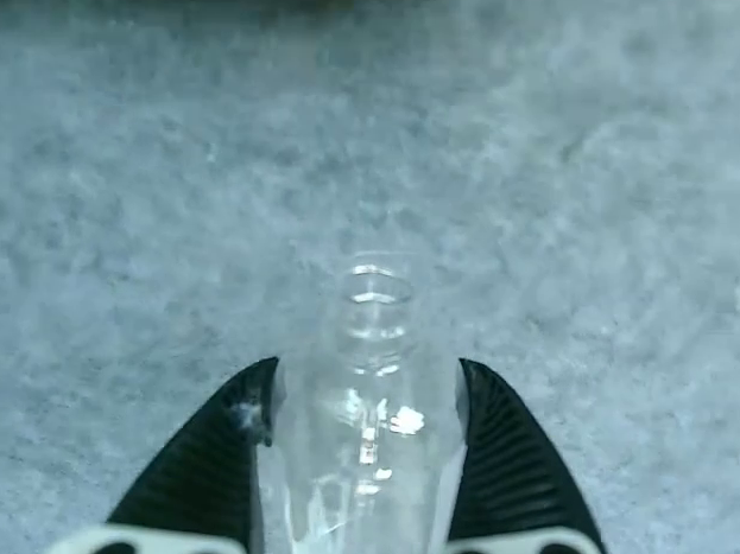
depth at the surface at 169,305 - 158 mm
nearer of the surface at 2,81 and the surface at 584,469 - the surface at 2,81
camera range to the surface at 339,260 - 144 mm
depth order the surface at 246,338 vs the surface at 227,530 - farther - the surface at 246,338
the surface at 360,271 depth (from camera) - 145 mm
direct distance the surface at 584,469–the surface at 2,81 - 197 mm
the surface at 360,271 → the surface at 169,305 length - 58 mm
